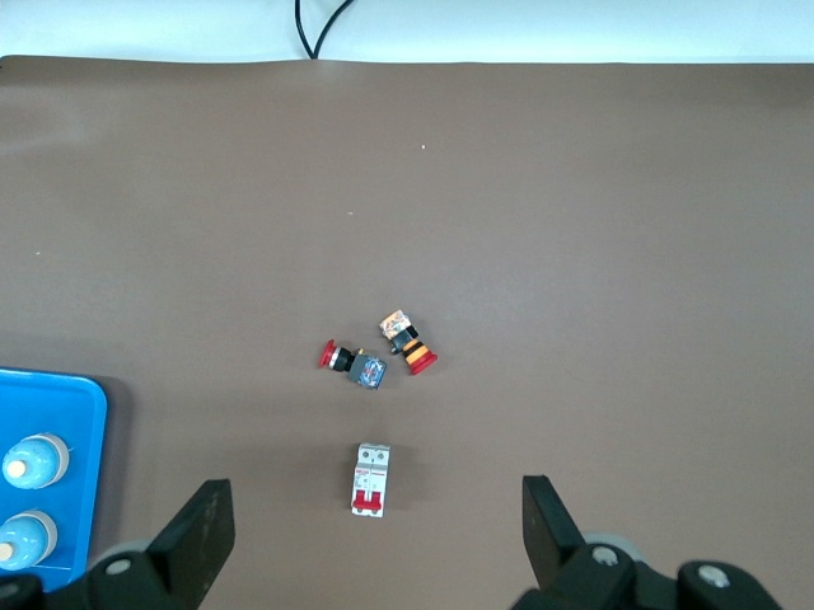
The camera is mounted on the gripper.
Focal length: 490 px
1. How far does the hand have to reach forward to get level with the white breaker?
39.1 cm ahead.
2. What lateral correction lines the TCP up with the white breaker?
Estimate: 2.6 cm to the left.
